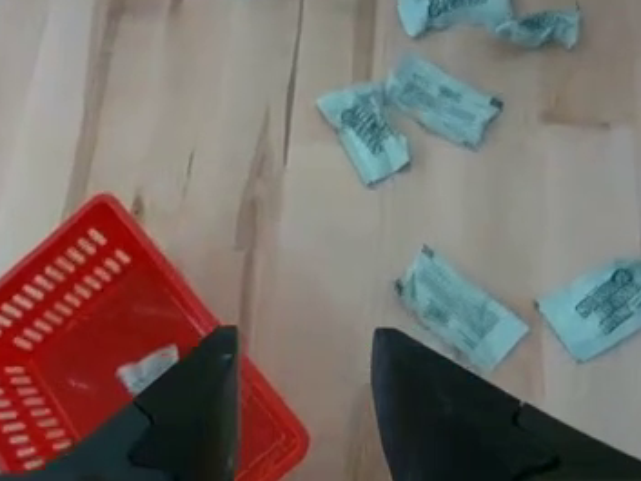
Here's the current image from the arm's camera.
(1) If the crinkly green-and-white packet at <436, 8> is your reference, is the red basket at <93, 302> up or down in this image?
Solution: Down
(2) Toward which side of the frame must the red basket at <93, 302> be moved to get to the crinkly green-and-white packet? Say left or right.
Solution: Right
